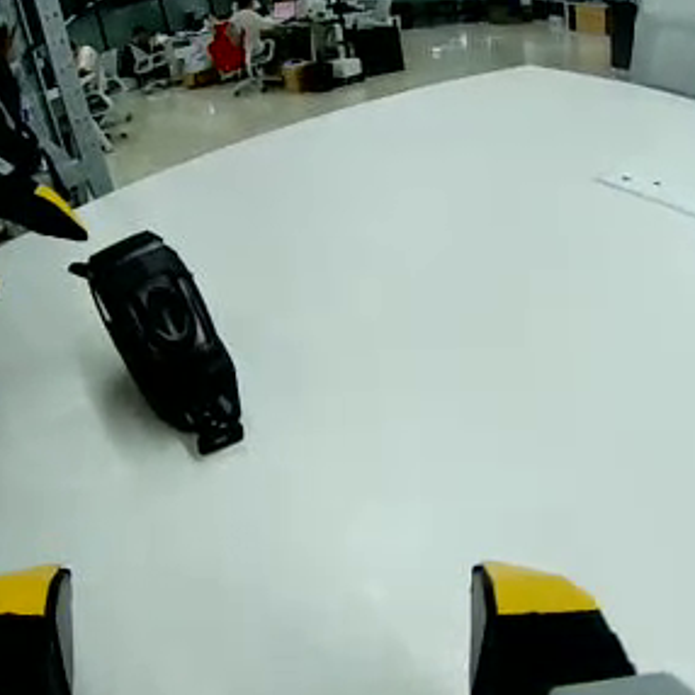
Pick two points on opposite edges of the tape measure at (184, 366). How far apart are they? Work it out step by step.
Physical span ≈ 11.3 cm
Edges: (114, 243), (229, 443)
Apparent span = √((229 - 114)² + (443 - 243)²) = 231 px
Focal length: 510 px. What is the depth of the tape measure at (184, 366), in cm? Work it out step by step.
Depth = focal length · physical span / apparent span = 510 · 11.3 / 231 = 24.9 cm
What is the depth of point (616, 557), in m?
0.151
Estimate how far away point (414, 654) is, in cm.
14.6
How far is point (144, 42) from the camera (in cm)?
541.2
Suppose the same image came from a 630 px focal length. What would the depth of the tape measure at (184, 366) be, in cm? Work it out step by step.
Depth = focal length · physical span / apparent span = 630 · 11.3 / 231 = 30.8 cm
